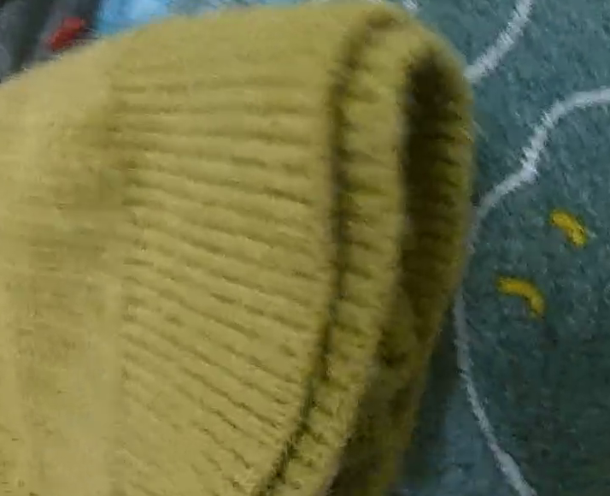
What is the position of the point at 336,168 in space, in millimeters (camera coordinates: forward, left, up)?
(83, -5, 13)

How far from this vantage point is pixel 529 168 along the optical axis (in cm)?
10.6

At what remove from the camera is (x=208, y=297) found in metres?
0.101

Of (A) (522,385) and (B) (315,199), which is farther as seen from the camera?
(A) (522,385)

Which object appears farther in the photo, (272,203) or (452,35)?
(452,35)

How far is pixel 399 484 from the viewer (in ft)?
0.404

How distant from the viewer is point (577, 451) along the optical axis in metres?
0.095

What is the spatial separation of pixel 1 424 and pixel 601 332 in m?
0.225

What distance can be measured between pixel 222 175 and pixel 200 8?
112mm

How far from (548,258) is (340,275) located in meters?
0.049

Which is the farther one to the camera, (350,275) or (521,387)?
(521,387)

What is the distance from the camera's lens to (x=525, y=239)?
0.350 feet

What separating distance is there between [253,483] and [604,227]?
0.087m

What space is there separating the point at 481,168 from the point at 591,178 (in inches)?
1.01

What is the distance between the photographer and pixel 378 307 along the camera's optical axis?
0.276ft

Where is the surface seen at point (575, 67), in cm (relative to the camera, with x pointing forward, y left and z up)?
(9.8, -5.8, 4.2)

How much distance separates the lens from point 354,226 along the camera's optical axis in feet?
0.276

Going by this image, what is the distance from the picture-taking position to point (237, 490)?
92 mm

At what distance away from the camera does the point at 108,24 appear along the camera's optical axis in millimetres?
219

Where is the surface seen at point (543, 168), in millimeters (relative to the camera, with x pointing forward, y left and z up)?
(104, -51, 19)
